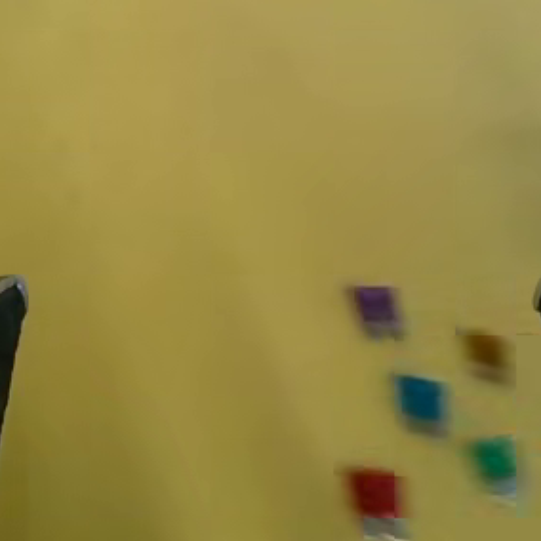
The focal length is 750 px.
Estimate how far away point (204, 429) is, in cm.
18.7
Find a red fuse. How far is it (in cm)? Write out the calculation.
Position in the image: (374, 486)
Edge pixels: (371, 468), (383, 538)
Apparent size = √((383 - 371)² + (538 - 468)²) = 71 px
Actual size ≈ 1.9 cm
Depth = focal length × actual size / apparent size = 750 × 1.9 / 71 = 20.1 cm
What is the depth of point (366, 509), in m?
0.197
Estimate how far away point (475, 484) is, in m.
0.221
